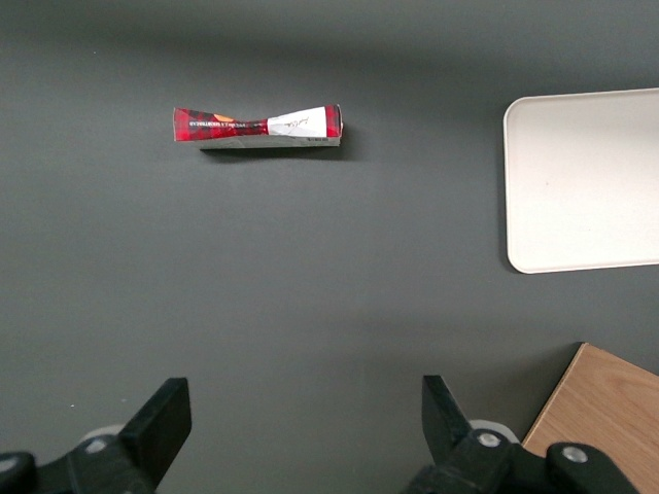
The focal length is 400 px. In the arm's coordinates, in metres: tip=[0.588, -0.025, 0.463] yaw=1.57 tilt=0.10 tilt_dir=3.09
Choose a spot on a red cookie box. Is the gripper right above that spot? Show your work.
Red cookie box: pixel (258, 126)
Where the gripper would land: (321, 265)
Error right in the picture ≈ -0.074 m
Error up in the picture ≈ 0.186 m
Picture right, in the arm's axes = (cos(yaw), sin(yaw)) = (cos(1.57), sin(1.57)) = (0.001, 1.000)
Picture up, in the arm's axes = (-sin(yaw), cos(yaw)) = (-1.000, 0.001)
Move = error right × picture right + error up × picture up = -0.074 × (0.001, 1.000) + 0.186 × (-1.000, 0.001) = (-0.186, -0.074) m
Target = tip + move = (0.588, -0.025) + (-0.186, -0.074) = (0.402, -0.099) m
Length of the move = √((-0.186)² + (-0.074)²) = 0.200 m
Lined up (within 0.02 m)? 0.200 ≥ 0.02, so no
